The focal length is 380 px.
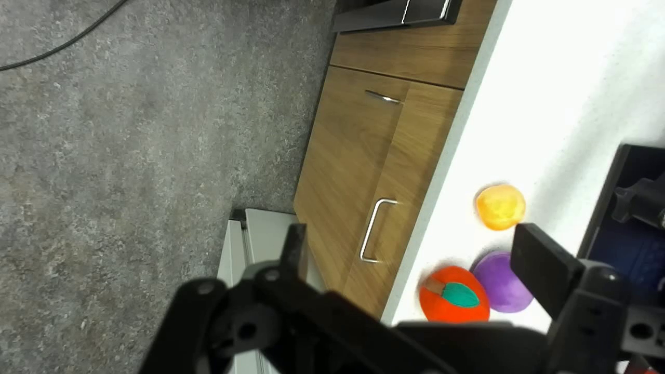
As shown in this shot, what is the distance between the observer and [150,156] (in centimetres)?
118.4

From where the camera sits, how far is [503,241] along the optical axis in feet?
1.636

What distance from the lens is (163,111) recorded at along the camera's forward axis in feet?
3.756

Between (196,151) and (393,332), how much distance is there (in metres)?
1.217

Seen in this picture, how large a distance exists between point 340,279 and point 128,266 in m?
0.921

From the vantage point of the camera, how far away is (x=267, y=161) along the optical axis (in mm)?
1265

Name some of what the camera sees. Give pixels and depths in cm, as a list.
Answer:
- purple ball [500, 283]: 45.9 cm
- handle [369, 228]: 57.2 cm

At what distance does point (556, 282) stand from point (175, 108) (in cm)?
119.1

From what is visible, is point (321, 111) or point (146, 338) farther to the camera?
point (146, 338)

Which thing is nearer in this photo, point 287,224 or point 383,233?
point 383,233

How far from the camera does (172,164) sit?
3.958 feet

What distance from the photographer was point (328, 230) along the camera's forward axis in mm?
844

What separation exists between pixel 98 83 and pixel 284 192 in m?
0.631

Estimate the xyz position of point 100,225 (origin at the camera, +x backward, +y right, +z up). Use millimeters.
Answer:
(-1231, -753, -123)

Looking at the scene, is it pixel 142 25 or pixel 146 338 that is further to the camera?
pixel 146 338

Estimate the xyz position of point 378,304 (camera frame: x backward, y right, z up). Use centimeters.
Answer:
(-55.4, 6.6, -17.0)

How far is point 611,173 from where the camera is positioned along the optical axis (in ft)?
1.612

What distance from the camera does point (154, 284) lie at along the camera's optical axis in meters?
1.343
